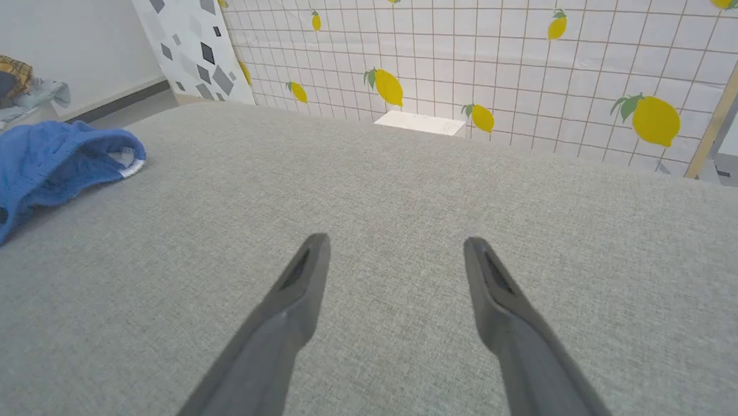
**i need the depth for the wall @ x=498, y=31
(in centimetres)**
68.8

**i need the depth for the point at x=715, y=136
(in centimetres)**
57.1

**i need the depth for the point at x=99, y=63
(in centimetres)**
164.1

